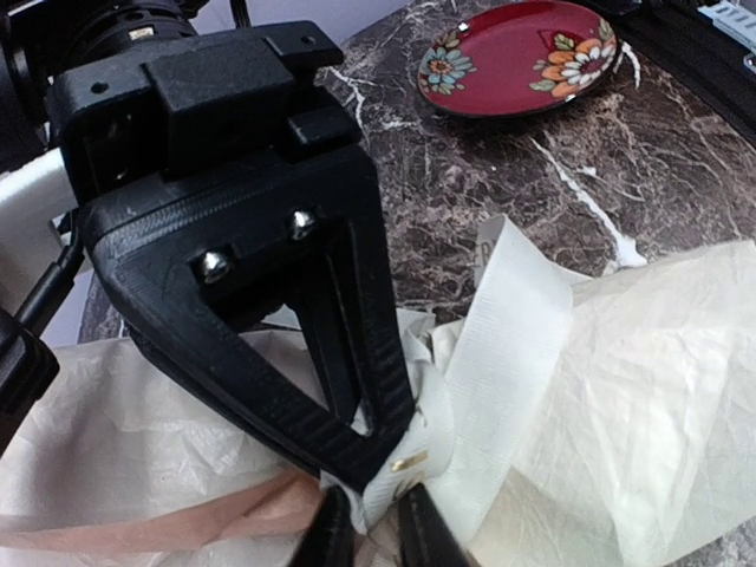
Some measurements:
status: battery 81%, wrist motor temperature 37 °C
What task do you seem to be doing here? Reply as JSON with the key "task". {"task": "gripping and handling a crumpled white bag or wrapping"}
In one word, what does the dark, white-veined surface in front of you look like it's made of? Marble
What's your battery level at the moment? 81%
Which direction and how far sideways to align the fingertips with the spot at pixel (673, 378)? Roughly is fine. 3 inches to the right.
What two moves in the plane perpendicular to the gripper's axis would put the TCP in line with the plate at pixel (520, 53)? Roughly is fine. 5 inches to the right / 6 inches up.
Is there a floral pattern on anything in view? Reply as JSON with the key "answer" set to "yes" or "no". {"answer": "yes"}
